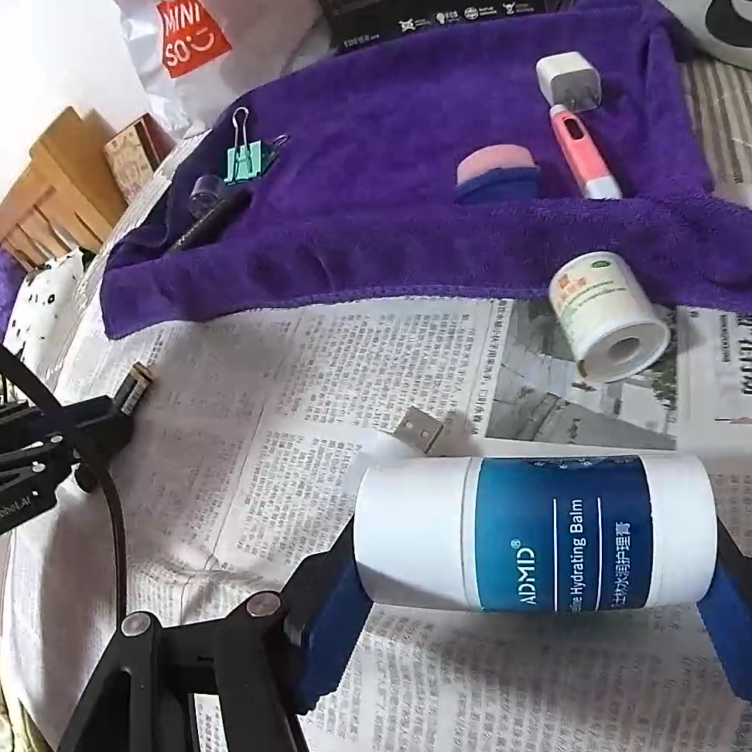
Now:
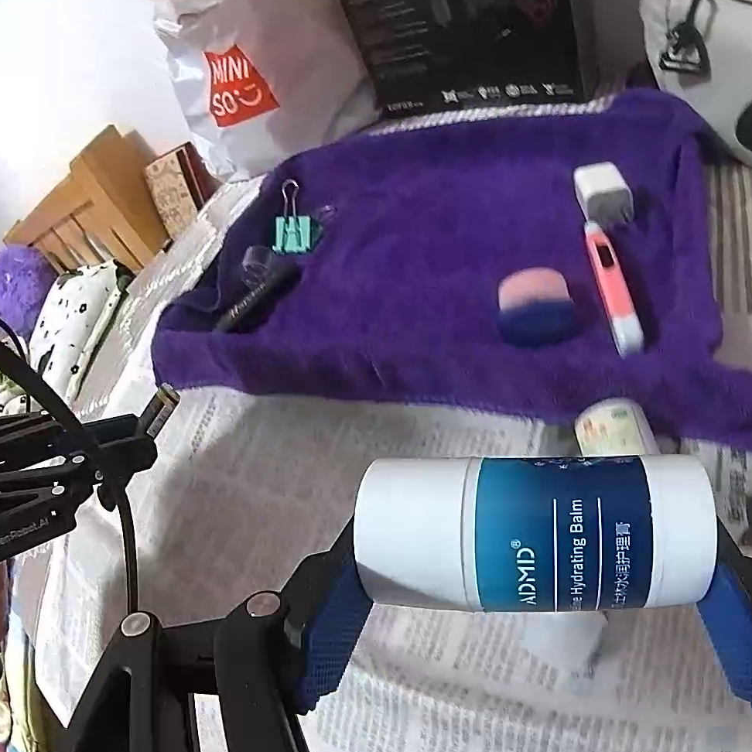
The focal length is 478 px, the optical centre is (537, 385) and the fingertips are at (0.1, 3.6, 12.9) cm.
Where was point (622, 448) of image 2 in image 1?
[606, 301]
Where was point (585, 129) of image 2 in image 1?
[548, 29]
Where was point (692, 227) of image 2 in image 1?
[669, 92]
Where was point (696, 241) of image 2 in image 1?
[675, 104]
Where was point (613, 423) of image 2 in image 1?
[594, 273]
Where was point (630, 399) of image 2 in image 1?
[611, 252]
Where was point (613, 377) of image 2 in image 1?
[589, 225]
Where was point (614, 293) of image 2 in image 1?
[586, 160]
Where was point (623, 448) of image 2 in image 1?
[607, 301]
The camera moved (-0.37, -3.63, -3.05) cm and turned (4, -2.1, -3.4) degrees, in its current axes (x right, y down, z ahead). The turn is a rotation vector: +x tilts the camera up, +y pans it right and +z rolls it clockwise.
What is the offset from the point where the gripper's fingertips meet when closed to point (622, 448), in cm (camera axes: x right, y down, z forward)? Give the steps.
Same point in image 1: (606, 301)
Lens distortion: small
With the camera's turn undone = (606, 301) rotated by (-4, 2.1, 3.4) degrees = (627, 339)
Shift in y = 339 - 448 = -109 px
Pixels from centre = 339 - 385 = -46 px
Depth = (focal length * move down - pixels from centre * move ahead) / shift = (478 * (-3.63) - (-46) * (-3.05)) / (-109) = (-1735.14 - 140.3) / (-109) = -1875.44 / (-109) = 17.2 cm
Right of the camera = (x - centre x) * depth / focal length = (622 - 537) * 17.2 / 478 = 3.1 cm
Down from the camera = (y - centre y) * depth / focal length = (448 - 385) * 17.2 / 478 = 2.3 cm
Offset = (right, down, depth) - fingertips = (3.1, 2.3, 17.2) - (0.1, 3.6, 12.9) = (3.0, -1.3, 4.3) cm
If I closed now, would that point be between the fingertips? no
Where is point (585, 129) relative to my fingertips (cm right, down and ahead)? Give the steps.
Same point in image 1: (548, 29)
Lens distortion: too large to triangulate
Depth ≈ 28.9 cm
Right of the camera ≈ 3.2 cm
Down from the camera ≈ -17.4 cm
Offset = (right, down, depth) - fingertips = (3.2, -17.4, 28.9) - (0.1, 3.6, 12.9) = (3.1, -21.0, 16.0) cm
If I closed now, would that point be between the fingertips? no
